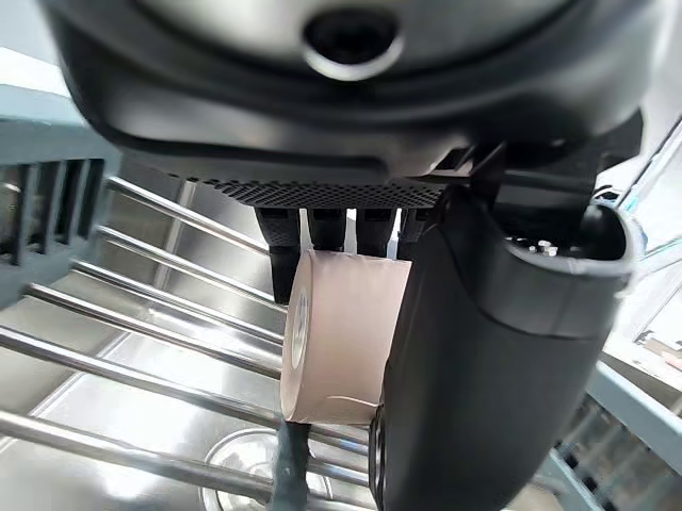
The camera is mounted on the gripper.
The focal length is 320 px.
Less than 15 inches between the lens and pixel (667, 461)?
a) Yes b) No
a) Yes
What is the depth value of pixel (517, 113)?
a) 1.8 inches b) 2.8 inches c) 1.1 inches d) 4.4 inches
a) 1.8 inches
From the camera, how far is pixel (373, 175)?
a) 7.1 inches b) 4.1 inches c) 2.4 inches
c) 2.4 inches
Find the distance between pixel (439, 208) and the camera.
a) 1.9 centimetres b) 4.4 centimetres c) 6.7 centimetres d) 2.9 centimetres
c) 6.7 centimetres
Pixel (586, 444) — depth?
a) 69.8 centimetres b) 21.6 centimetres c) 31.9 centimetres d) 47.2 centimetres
b) 21.6 centimetres
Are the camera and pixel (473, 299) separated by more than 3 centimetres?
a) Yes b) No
a) Yes
